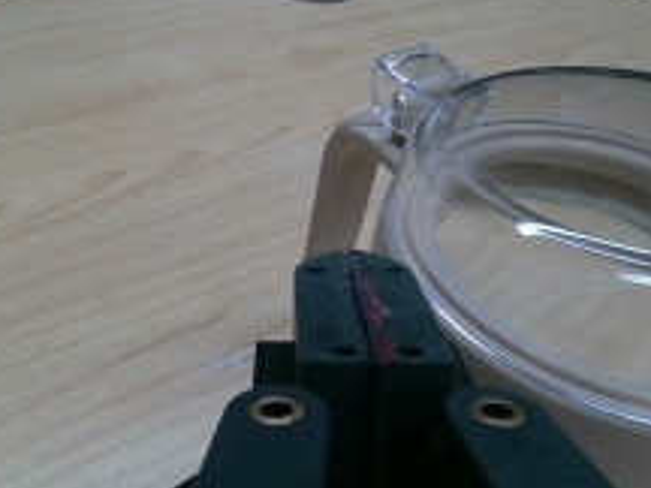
Can you estimate how far point (43, 97) is from point (149, 28) in millimetres? Spell it out.
ninety-eight millimetres
Could you check which is nearer to the camera, point (149, 28) or point (43, 97)?
point (43, 97)
In this image, which is closer: point (516, 438) or point (28, 353)?
point (516, 438)
How far is point (215, 317) from where the picture was taken in millimetres? Spell it out.
two hundred eighteen millimetres
How much distance separates the camera from point (218, 103) in millimetres? Spell it out.
three hundred twenty-eight millimetres
Please give distance of point (28, 353) from point (215, 353). Measure in millimetres. Spell it out.
fifty-eight millimetres
How far away from the viewer does point (215, 353) sit in millimetres? Spell it out.
two hundred five millimetres
